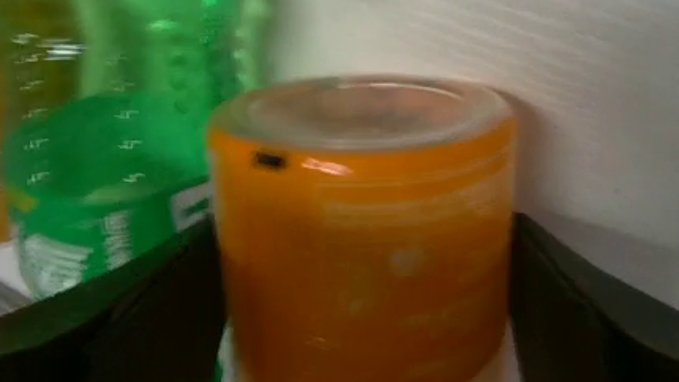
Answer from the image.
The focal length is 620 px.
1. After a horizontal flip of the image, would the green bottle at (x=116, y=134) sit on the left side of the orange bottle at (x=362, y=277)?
no
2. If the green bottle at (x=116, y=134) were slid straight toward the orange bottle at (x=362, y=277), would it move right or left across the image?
right
